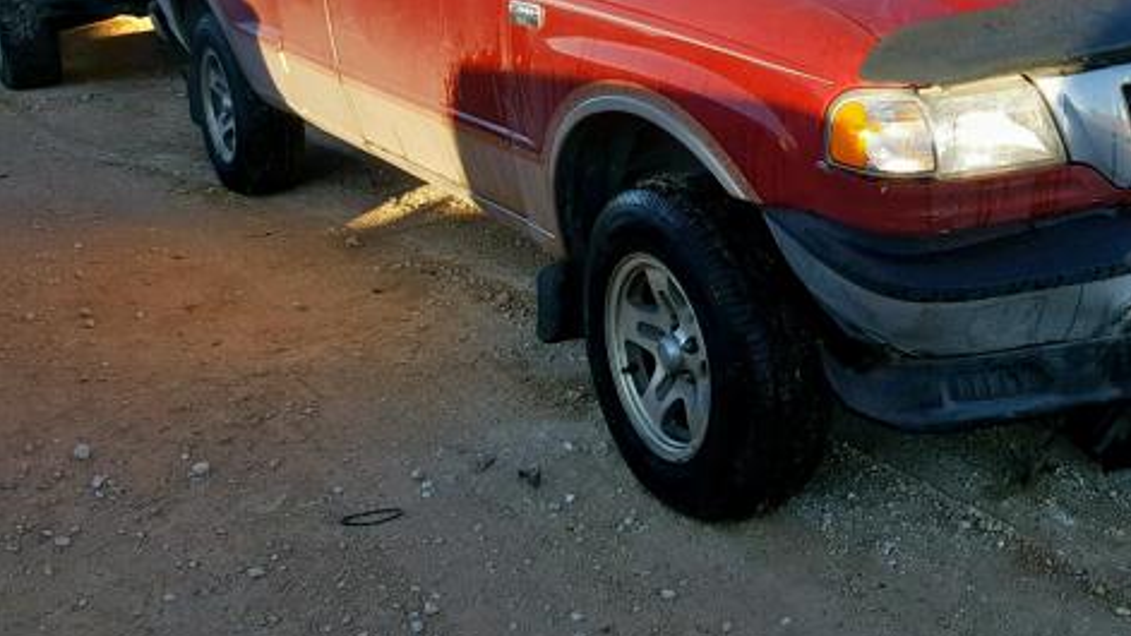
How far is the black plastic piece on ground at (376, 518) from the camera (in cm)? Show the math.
Opposite edges: (340, 524), (404, 511)
True span: about 16.1 cm
Apparent span = sqrt((404 - 340)^2 + (524 - 511)^2) = 65 px
Focal length: about 1400 px
Distance = focal length * true span / apparent span = 1400 * 16.1 / 65 = 346.8 cm
